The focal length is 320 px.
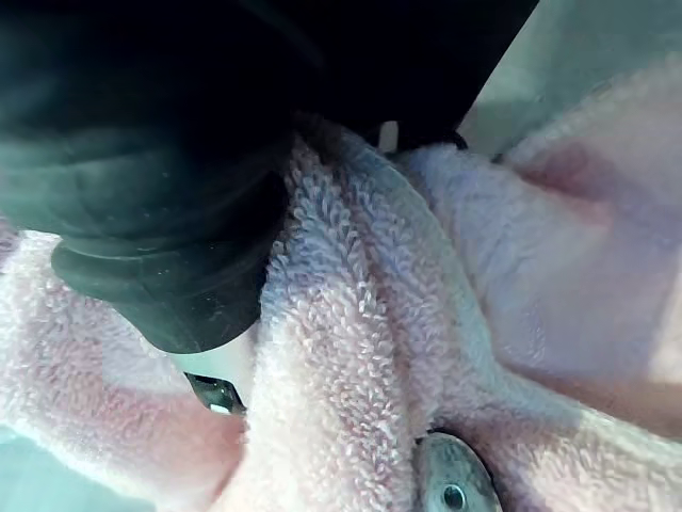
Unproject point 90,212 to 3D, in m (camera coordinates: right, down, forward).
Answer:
(-0.043, -0.010, 0.056)

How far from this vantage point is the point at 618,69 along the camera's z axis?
124 millimetres

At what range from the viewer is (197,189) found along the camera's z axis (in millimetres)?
60

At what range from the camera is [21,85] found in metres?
0.039

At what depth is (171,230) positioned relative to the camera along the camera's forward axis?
0.211ft

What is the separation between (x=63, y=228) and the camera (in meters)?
0.061

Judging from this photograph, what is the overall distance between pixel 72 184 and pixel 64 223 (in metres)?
0.012

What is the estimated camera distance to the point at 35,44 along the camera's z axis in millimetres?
35

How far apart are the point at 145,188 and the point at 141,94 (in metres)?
0.017

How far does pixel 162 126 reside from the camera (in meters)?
0.049

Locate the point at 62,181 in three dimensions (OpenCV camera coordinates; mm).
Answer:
(-44, -14, 52)

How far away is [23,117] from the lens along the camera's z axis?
0.043 m

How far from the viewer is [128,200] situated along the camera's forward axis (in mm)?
55

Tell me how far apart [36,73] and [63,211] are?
26mm

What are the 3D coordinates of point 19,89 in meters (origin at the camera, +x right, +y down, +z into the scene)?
(-0.040, -0.023, 0.040)
